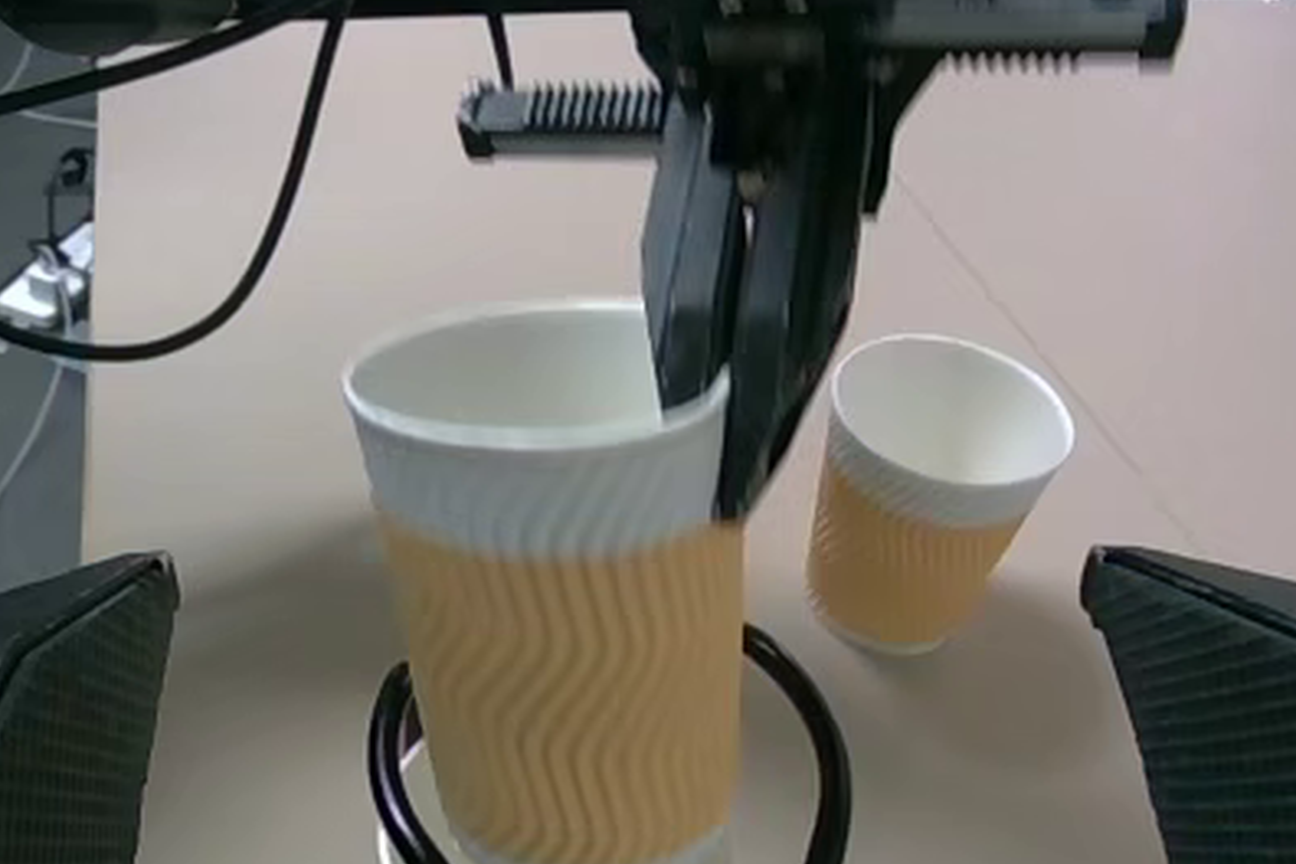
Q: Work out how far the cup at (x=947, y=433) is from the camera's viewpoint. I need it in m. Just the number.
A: 0.413
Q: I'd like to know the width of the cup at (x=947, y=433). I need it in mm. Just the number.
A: 60
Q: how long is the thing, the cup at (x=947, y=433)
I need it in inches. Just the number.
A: 3.9
